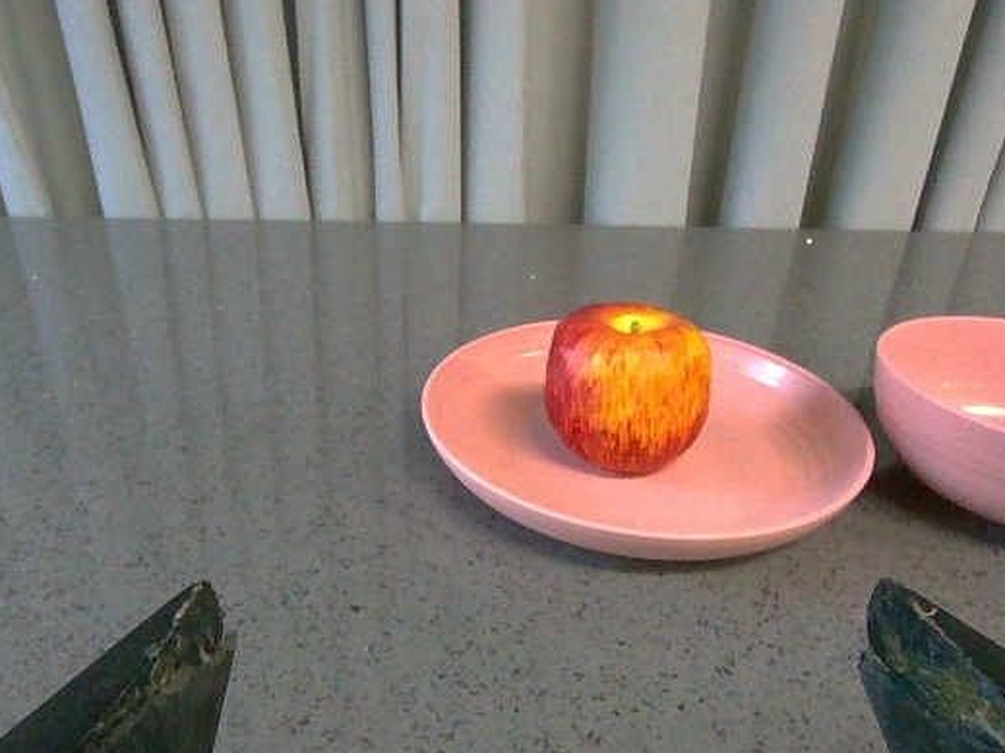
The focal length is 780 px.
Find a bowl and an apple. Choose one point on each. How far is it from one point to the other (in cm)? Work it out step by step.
Bowl: at (974, 393), depth ≈ 37.3 cm
Apple: at (626, 393), depth ≈ 30.1 cm
Offset across the image ≈ 18.6 cm
Depth offset = 37.3 − 30.1 = 7.2 cm
Straight-line distance = √(offset across the image² + depth offset²) = √(18.6² + 7.2²) = 19.9 cm
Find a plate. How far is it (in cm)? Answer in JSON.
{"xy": [781, 455], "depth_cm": 34.8}
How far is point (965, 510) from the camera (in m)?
0.327
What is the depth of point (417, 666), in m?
0.246
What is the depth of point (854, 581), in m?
0.286
